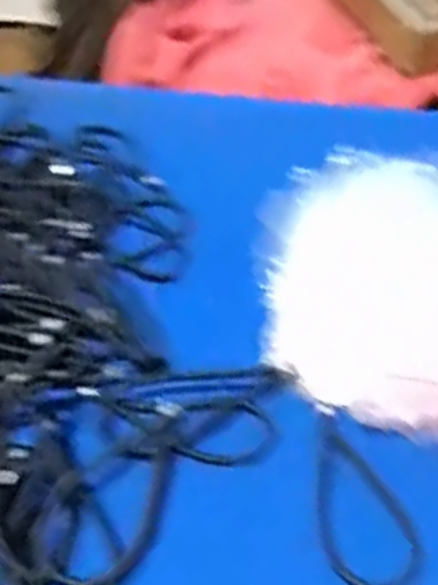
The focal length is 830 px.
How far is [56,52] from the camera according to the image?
177.7cm

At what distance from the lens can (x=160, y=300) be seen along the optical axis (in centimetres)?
81.6

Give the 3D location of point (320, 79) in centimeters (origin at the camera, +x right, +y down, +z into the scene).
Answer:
(20.6, -42.7, 167.7)

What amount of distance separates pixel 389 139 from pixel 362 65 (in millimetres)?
651

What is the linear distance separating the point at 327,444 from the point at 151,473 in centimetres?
14.0

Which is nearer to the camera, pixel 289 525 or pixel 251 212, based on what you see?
pixel 289 525

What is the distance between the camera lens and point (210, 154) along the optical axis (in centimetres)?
97.5

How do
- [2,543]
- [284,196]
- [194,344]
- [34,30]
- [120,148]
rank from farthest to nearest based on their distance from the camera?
[34,30]
[120,148]
[284,196]
[194,344]
[2,543]

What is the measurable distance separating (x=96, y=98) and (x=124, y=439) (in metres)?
0.54

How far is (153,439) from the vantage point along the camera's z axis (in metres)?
0.66

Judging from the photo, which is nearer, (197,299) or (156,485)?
(156,485)

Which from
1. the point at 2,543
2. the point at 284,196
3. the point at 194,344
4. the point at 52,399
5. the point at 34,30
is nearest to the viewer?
the point at 2,543

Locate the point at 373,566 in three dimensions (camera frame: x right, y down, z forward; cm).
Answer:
(10.8, 19.2, 57.1)

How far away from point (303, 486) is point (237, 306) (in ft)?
0.82

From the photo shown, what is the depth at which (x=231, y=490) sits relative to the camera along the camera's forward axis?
0.63m

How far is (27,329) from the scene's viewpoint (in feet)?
2.30

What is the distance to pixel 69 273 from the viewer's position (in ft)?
2.59

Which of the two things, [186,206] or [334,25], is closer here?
[186,206]

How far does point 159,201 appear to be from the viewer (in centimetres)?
91.3

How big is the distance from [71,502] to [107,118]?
0.57 meters

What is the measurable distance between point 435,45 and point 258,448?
1.20m

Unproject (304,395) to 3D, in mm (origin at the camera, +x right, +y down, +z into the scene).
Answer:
(71, 85, 680)

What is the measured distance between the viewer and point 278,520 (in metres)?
0.61
